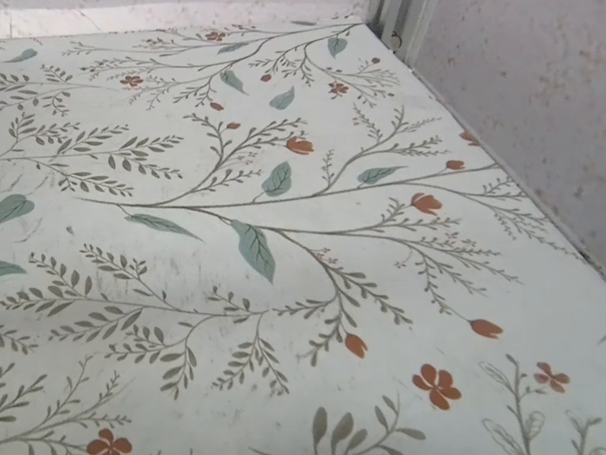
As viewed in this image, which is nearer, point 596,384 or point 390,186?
point 596,384

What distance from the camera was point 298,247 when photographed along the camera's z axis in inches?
10.53

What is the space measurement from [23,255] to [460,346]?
0.195m

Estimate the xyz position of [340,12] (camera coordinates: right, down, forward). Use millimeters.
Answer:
(29, -189, 519)

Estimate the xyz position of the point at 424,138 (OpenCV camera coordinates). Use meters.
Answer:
(0.067, -0.051, 0.352)

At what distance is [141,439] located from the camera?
182mm

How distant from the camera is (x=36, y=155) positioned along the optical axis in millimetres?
277

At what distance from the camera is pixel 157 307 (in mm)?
224

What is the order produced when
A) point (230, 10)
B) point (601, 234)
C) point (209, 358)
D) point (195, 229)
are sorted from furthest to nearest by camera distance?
point (230, 10) > point (601, 234) > point (195, 229) > point (209, 358)

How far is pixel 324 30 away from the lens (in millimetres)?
446

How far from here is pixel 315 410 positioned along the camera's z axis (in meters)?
0.208

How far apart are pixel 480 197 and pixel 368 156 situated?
60 mm

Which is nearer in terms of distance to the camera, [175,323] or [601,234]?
[175,323]

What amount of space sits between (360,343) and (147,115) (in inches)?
7.36

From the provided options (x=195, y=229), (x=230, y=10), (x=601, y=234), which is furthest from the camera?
(x=230, y=10)

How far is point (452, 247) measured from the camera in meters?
0.287

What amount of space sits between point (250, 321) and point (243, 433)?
0.048 meters

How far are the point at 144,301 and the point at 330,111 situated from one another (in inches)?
7.47

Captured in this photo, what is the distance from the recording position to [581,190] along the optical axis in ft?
1.270

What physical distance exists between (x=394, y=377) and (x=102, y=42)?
1.024 feet

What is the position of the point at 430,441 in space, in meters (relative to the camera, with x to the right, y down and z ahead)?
(0.041, 0.071, 0.212)

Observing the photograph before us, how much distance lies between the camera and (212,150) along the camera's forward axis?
1.014 ft

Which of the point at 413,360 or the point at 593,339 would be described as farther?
the point at 593,339
